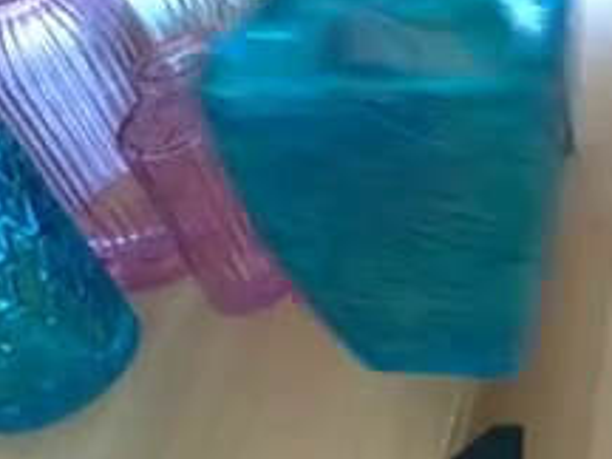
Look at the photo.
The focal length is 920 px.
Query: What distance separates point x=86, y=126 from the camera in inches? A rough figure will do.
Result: about 13 in
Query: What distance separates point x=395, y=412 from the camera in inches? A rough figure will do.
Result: about 11 in
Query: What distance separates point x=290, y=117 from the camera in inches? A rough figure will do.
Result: about 7 in
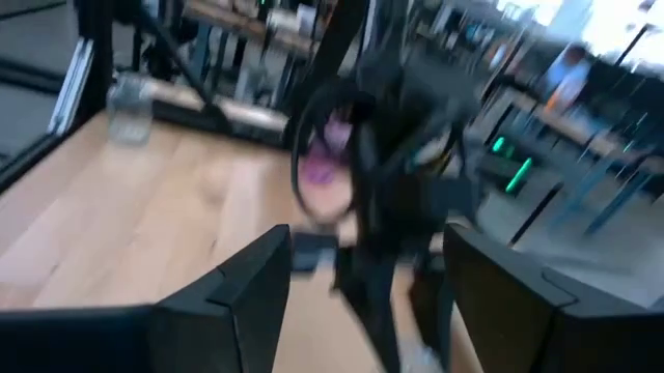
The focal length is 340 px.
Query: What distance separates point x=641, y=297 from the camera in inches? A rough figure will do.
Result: about 97 in
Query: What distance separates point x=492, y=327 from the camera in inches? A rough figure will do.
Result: about 3 in
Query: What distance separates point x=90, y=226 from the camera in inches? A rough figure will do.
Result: about 15 in
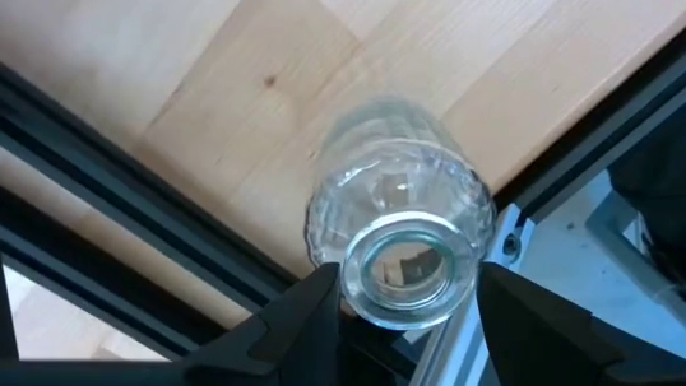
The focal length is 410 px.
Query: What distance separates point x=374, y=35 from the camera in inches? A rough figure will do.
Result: about 7 in
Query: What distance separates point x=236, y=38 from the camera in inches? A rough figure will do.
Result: about 7 in
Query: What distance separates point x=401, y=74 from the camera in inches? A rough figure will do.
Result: about 7 in
